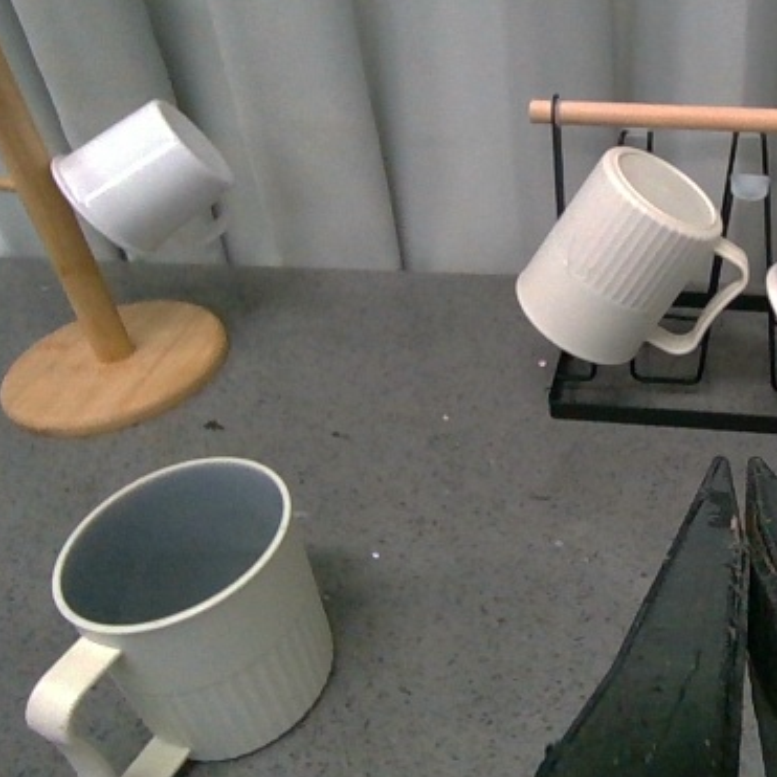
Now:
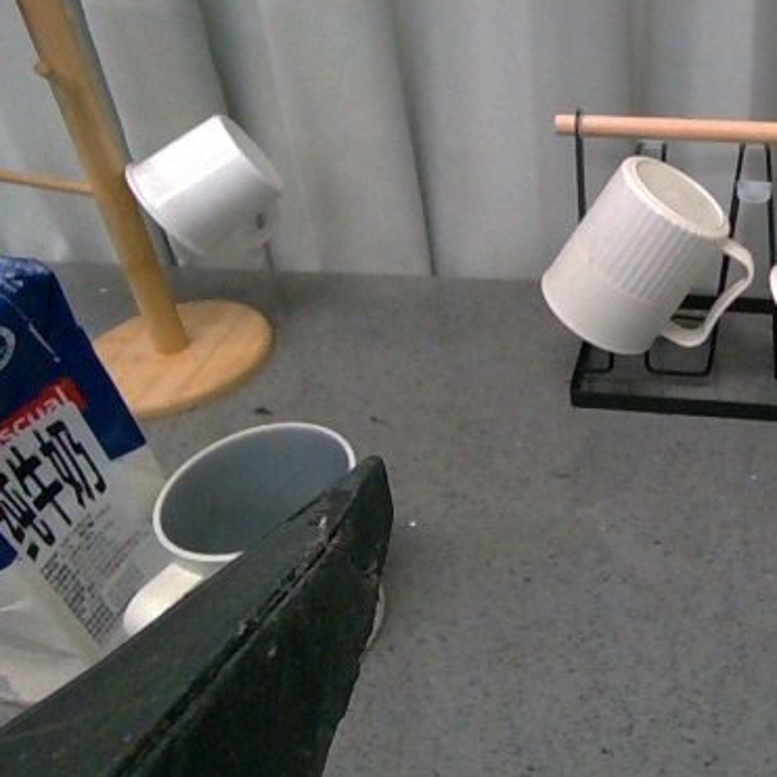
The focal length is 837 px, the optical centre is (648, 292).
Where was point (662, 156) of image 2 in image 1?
[648, 144]
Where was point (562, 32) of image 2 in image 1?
[538, 7]
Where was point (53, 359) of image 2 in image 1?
out of view
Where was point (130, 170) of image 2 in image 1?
[57, 163]
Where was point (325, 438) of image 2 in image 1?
[259, 476]
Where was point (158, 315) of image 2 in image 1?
[95, 320]
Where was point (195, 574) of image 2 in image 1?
[110, 649]
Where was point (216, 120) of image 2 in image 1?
[153, 106]
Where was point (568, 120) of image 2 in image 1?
[544, 107]
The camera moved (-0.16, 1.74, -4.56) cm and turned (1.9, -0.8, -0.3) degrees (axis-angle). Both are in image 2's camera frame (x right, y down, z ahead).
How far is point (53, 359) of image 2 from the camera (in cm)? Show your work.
Same point in image 1: out of view, so can't triangulate
Depth: about 30.5 cm
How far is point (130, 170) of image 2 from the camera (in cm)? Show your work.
Same point in image 1: (57, 163)
Lens distortion: too large to triangulate
Depth: about 52.4 cm
